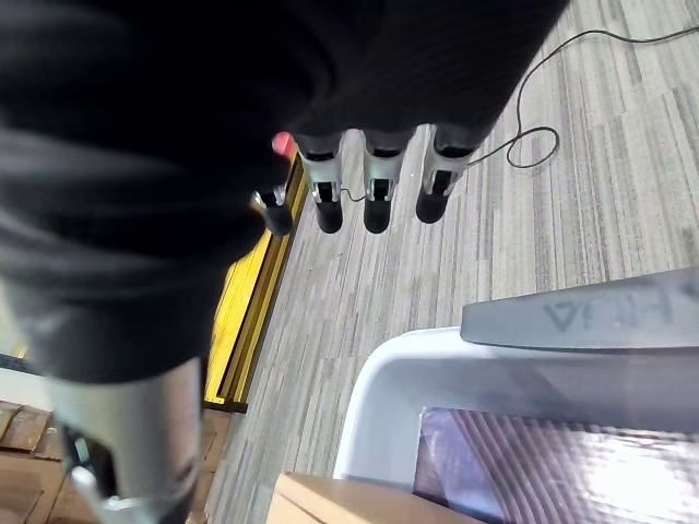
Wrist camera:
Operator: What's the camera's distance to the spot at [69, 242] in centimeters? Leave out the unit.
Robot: 8.4
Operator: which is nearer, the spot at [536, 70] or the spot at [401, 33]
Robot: spot at [401, 33]
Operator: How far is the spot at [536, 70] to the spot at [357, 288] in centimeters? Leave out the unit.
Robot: 85.4
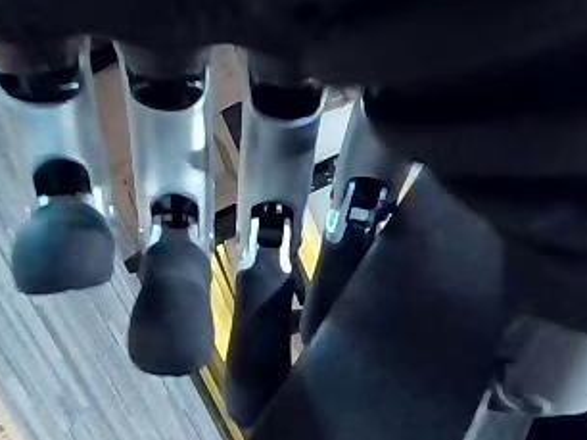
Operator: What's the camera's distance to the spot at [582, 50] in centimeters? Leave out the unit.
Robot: 6.9
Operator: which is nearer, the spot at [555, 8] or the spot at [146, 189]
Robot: spot at [555, 8]
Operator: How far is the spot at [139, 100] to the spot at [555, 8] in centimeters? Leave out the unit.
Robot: 10.2
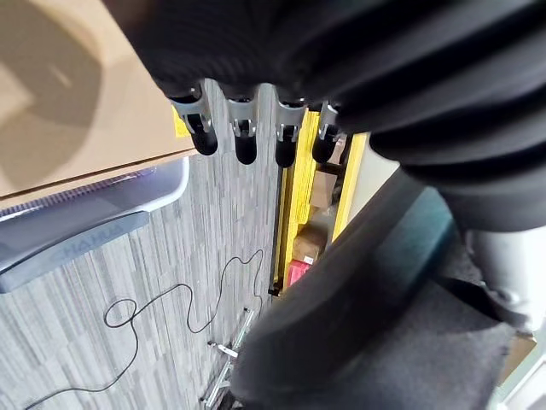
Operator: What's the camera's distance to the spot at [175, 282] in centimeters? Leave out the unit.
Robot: 130.2
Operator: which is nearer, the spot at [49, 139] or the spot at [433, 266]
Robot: spot at [433, 266]
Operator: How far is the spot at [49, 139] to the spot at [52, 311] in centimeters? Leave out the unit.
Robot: 82.8
